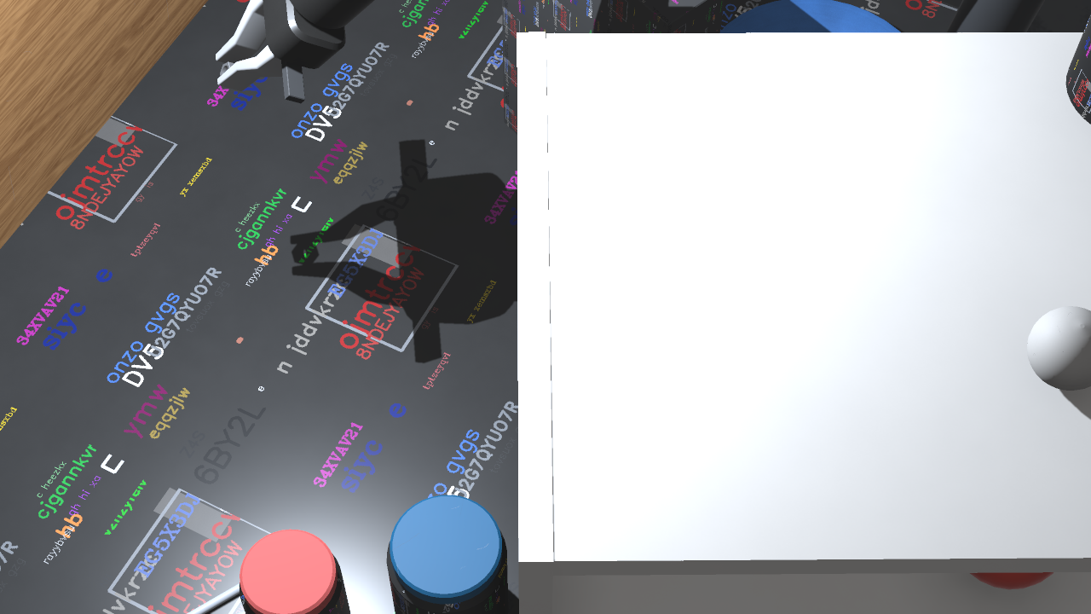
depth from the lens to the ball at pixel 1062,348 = 0.779 metres
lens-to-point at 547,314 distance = 0.828 metres
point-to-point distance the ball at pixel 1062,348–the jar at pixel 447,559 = 0.506 metres
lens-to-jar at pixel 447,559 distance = 1.152 metres
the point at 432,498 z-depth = 1.177 metres
